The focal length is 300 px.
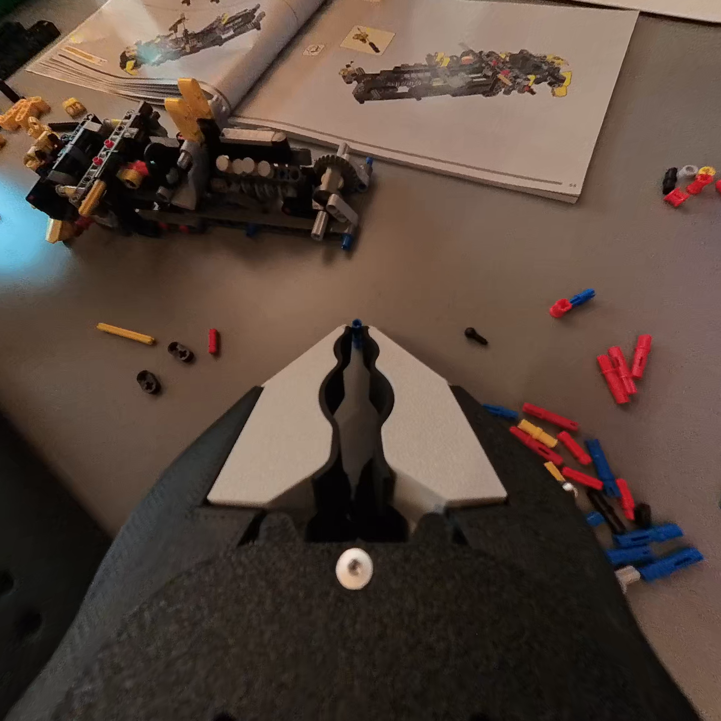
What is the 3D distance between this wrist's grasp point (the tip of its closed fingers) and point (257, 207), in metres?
0.12

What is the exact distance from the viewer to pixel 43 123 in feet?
0.90

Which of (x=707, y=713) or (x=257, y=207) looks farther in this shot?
(x=257, y=207)

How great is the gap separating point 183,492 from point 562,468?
0.15m

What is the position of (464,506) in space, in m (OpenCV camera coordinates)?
(0.022, 0.031, 0.063)

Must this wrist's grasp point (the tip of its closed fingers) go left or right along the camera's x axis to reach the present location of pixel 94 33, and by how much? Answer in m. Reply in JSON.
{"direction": "left", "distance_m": 0.276}

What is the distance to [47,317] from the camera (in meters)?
0.20

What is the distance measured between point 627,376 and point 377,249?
0.14 metres

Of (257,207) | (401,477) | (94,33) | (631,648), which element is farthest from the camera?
(94,33)

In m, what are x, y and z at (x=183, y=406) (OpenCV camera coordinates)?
(-0.097, 0.025, 0.166)

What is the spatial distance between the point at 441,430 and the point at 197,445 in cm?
6.2

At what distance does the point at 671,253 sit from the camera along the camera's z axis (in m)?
0.16

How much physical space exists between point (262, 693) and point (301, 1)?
414mm

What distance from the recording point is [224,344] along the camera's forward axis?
17.7 cm

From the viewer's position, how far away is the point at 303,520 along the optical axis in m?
0.07

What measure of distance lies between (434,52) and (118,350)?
0.32 meters

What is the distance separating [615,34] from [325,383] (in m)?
0.34

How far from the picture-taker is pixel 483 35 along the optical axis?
243 mm

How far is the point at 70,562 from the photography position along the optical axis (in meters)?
0.13

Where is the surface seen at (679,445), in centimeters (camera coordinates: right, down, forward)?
(14.0, 3.8, 13.3)

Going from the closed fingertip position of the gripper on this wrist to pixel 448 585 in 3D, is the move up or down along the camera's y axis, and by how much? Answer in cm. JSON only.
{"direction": "down", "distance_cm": 5.1}

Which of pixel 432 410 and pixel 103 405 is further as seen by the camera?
pixel 103 405

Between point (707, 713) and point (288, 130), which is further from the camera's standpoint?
point (288, 130)

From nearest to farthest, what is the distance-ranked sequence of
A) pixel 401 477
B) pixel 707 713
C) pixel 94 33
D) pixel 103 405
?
pixel 401 477
pixel 707 713
pixel 103 405
pixel 94 33

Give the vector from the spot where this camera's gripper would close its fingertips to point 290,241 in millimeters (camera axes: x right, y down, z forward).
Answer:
(-45, -62, 45)

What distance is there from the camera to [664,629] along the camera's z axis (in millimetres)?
113

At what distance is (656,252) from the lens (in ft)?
0.54
